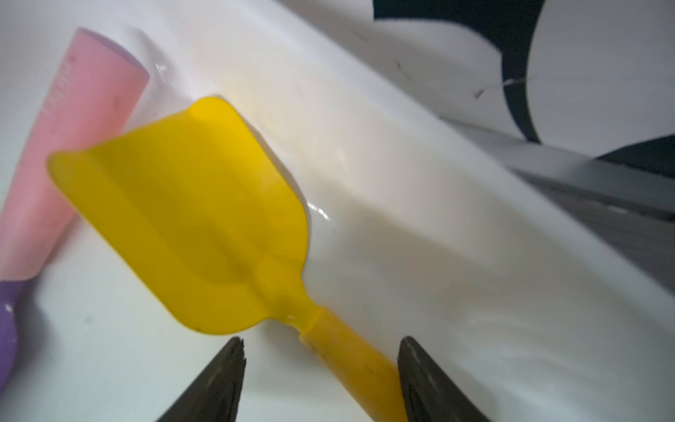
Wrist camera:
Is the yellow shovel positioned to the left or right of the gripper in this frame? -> left
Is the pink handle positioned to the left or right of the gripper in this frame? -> left
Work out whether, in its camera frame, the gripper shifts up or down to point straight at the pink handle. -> up
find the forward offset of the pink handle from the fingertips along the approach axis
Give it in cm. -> 5 cm
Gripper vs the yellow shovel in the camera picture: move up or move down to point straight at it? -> up
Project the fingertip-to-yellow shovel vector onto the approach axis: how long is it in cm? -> 3 cm
